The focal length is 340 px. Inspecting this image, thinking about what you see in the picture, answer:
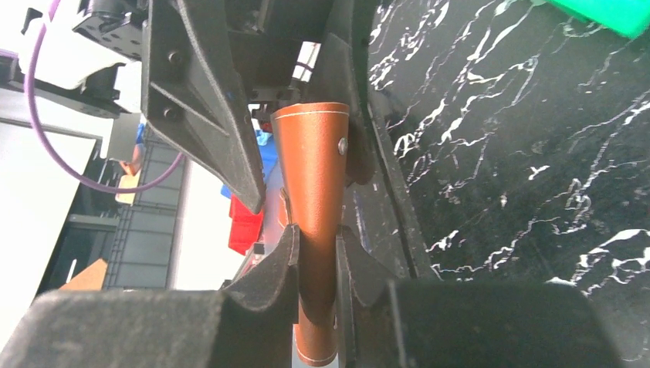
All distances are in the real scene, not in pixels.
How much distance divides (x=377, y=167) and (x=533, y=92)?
216 millimetres

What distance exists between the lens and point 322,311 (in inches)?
5.19

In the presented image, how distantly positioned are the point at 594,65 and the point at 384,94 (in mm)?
260

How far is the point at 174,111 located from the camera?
0.165 meters

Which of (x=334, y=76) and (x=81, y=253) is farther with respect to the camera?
(x=81, y=253)

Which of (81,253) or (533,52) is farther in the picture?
(81,253)

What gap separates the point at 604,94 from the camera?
21.5 cm

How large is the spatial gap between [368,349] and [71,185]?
127.23 inches

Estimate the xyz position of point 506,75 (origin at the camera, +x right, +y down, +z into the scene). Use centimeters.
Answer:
(15.6, -9.3, 28.6)

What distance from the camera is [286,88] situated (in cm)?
22.0

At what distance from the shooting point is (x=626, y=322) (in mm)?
186

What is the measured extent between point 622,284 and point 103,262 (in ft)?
9.000

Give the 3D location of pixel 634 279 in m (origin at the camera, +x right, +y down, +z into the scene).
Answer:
(0.175, 0.054, 0.186)

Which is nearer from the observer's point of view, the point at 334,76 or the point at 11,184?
the point at 334,76

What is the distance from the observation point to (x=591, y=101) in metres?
0.222

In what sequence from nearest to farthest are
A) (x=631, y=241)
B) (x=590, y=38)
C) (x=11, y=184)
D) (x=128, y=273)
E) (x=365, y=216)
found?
(x=631, y=241) < (x=590, y=38) < (x=365, y=216) < (x=128, y=273) < (x=11, y=184)

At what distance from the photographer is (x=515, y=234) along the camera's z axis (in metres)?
0.255

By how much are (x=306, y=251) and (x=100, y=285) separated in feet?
8.702

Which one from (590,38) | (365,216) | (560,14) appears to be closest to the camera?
(590,38)

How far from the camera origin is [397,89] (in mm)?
436

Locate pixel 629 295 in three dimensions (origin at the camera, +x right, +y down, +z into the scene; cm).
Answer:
(17.3, 6.3, 18.7)

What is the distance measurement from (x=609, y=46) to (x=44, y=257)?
10.377 feet

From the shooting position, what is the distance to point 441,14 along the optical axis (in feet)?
1.238
